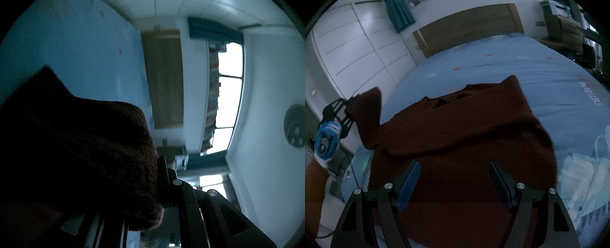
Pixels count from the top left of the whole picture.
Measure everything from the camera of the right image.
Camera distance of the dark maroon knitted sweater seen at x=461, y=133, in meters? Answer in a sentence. In this image, the depth of the dark maroon knitted sweater seen at x=461, y=133 is roughly 0.249 m.
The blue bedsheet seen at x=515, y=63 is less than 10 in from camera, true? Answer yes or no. no
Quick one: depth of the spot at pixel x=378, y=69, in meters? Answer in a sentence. The estimated depth of the spot at pixel x=378, y=69 from the camera is 1.092 m.
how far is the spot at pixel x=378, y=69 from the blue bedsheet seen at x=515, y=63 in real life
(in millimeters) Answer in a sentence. Measured in 3D, the distance from the blue bedsheet seen at x=515, y=63 to the spot at pixel x=378, y=69 is 1461 mm.
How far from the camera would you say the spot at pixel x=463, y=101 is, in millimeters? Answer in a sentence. The camera sees the spot at pixel x=463, y=101 at a depth of 322 mm.
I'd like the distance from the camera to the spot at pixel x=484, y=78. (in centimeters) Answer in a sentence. The range from the camera to the spot at pixel x=484, y=78 is 43.8 cm.
